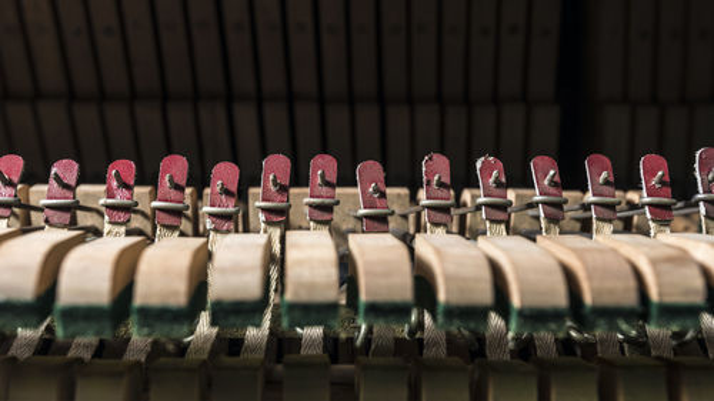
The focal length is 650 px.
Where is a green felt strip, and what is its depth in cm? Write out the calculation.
Pixel: (93, 317)
Endpoints: (57, 327), (130, 304)
Size in the image = √((130 − 57)² + (327 − 304)²) = 77 px
Actual size ≈ 1.4 cm
Depth = focal length × actual size / size in the image = 650 × 1.4 / 77 = 11.8 cm
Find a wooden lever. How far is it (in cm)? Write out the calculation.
Pixel: (664, 280)
Endpoints: (626, 234), (697, 326)
Size in the image = √((697 − 626)² + (326 − 234)²) = 116 px
Actual size ≈ 2.2 cm
Depth = focal length × actual size / size in the image = 650 × 2.2 / 116 = 12.3 cm
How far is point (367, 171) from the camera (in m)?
0.16
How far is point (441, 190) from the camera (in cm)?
16.0
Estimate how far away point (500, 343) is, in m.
0.14
